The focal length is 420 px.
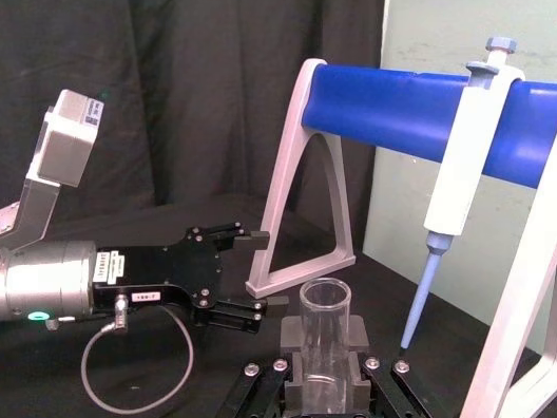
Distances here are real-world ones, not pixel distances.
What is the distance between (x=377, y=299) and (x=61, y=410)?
357mm

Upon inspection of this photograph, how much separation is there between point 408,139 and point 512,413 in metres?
0.249

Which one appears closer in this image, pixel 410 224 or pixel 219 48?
pixel 219 48

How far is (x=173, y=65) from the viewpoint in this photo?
2.373 feet

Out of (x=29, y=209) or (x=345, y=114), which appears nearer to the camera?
(x=29, y=209)

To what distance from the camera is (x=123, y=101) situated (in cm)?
69.2

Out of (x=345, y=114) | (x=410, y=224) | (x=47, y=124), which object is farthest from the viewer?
(x=410, y=224)

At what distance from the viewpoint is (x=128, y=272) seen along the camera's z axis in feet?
1.090

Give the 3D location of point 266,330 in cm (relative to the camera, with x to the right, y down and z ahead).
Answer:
(-1.3, 13.4, 46.2)

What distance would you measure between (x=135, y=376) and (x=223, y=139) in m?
0.516

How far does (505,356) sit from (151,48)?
668mm

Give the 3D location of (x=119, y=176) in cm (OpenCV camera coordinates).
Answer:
(-28.1, -5.7, 74.1)

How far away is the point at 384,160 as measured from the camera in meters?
0.984

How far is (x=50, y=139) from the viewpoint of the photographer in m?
0.228

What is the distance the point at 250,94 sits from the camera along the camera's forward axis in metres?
0.804

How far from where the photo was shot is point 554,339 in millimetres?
371

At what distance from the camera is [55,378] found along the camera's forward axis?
15.50 inches

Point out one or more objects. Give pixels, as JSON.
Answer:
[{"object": "test tube", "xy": [323, 340]}]
